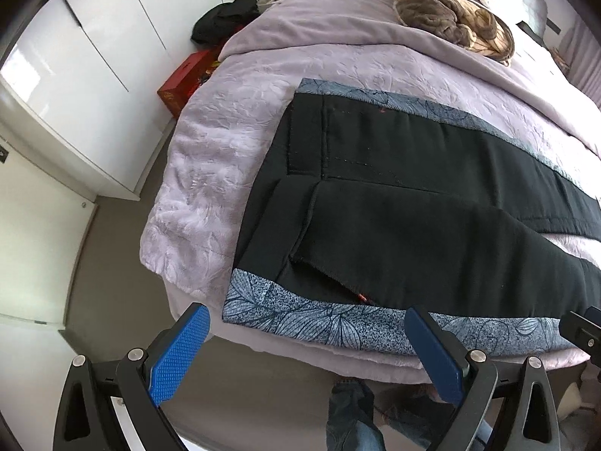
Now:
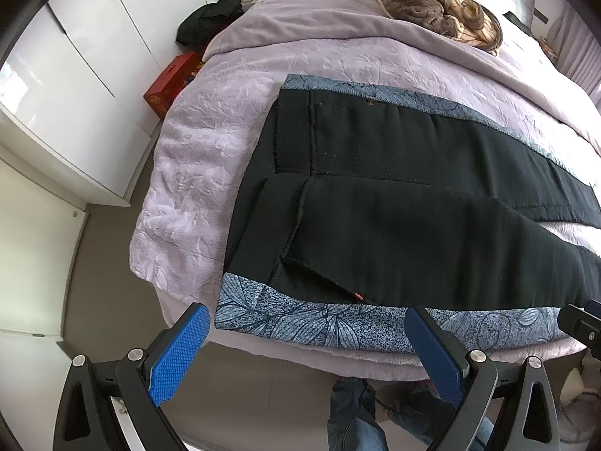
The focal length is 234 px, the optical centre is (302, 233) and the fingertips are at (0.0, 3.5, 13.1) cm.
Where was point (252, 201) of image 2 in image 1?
[264, 200]
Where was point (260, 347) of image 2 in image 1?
[264, 343]
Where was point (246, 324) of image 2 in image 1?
[252, 318]
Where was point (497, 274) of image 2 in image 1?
[498, 281]
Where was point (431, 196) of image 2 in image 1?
[438, 204]
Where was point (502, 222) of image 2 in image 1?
[505, 232]
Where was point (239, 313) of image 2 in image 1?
[246, 308]
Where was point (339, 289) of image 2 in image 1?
[344, 289]
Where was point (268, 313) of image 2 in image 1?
[275, 309]
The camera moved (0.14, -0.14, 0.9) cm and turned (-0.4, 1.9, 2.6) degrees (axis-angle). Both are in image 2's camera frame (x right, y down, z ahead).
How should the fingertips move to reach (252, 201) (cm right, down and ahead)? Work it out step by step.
In image 1: (264, 200)
Lens distortion: small
Corrected for the turn = (264, 200) rotated by (0.4, -1.9, -2.6) degrees = (254, 200)
Shift in x = 254 - 252 = 2 px, too small to triangulate
Depth by eye ≈ 25.9 cm
Right of the camera ≈ -5.7 cm
Down from the camera ≈ -3.6 cm
From the fingertips = (right, down, depth) - fingertips = (-5.7, -3.6, 25.9) - (0.0, 3.5, 13.1) = (-5.7, -7.1, 12.8) cm
Would closing now pinch that exact spot? no
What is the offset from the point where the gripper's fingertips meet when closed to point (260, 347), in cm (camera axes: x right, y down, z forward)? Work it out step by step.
In image 1: (264, 343)
Lens distortion: too large to triangulate
Depth by eye ≈ 24.8 cm
Right of the camera ≈ -5.0 cm
Down from the camera ≈ 13.4 cm
From the fingertips = (right, down, depth) - fingertips = (-5.0, 13.4, 24.8) - (0.0, 3.5, 13.1) = (-5.0, 9.9, 11.7) cm
Would closing now pinch that exact spot? no
